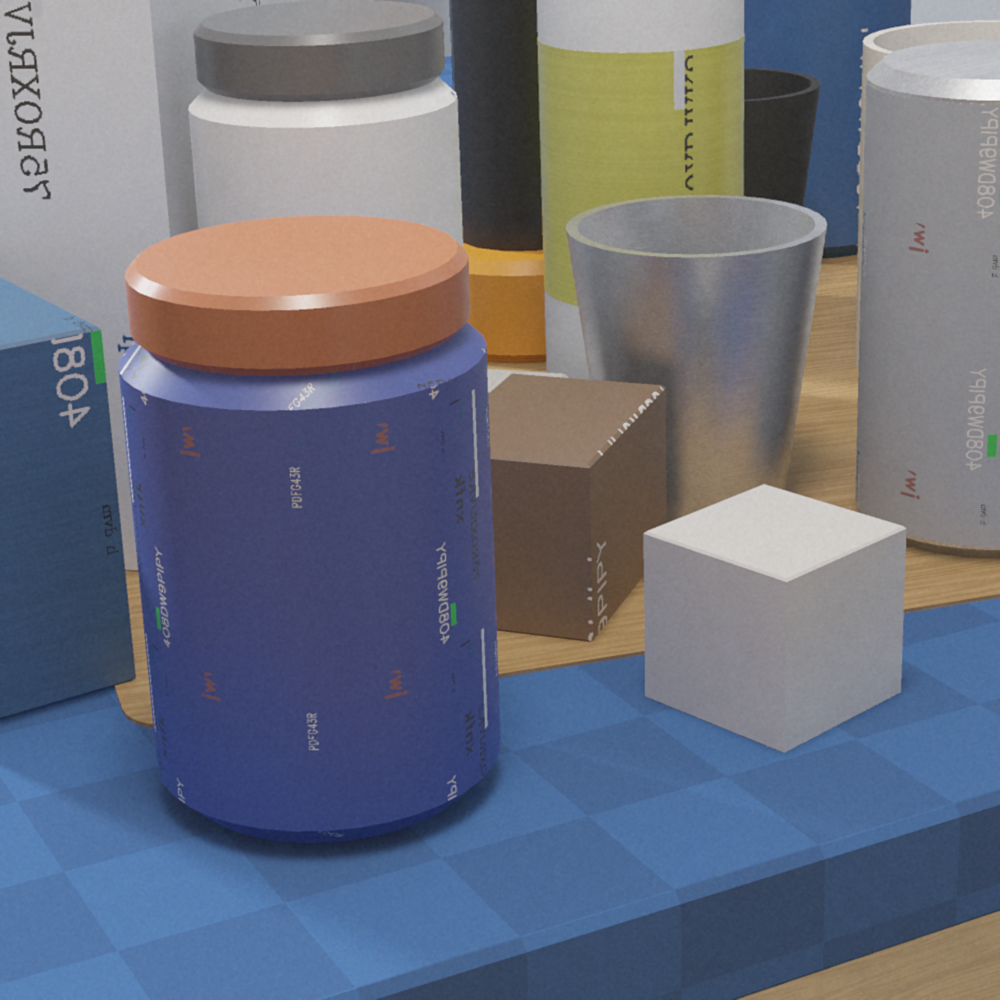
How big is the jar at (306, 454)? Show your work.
Real size ≈ 12.7 cm
Opposite edges: (297, 216), (321, 842)
Size in the image = √((321 − 297)² + (842 − 216)²) = 626 px
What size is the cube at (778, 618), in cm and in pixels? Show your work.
Real size ≈ 5.7 cm
Opposite edges: (644, 614), (902, 623)
Size in the image = √((902 − 644)² + (623 − 614)²) = 258 px
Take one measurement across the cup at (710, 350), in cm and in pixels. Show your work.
Real size ≈ 5.9 cm
Opposite edges: (589, 370), (809, 335)
Size in the image = √((809 − 589)² + (370 − 335)²) = 223 px
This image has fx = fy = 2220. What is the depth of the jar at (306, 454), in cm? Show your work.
Distance = focal length × real size / size in the image = 2220 × 12.7 / 626 = 45.0 cm
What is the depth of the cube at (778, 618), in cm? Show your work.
Distance = focal length × real size / size in the image = 2220 × 5.7 / 258 = 49.0 cm
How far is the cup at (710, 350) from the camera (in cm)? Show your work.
Distance = focal length × real size / size in the image = 2220 × 5.9 / 223 = 58.7 cm
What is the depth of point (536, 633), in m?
0.53
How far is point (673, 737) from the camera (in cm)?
48.1
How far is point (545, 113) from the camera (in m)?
0.65
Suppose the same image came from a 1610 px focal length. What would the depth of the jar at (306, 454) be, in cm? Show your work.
Distance = focal length × real size / size in the image = 1610 × 12.7 / 626 = 32.7 cm
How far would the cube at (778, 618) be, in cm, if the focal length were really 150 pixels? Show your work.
Distance = focal length × real size / size in the image = 150 × 5.7 / 258 = 3.3 cm
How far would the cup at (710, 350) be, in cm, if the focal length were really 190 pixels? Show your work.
Distance = focal length × real size / size in the image = 190 × 5.9 / 223 = 5.0 cm
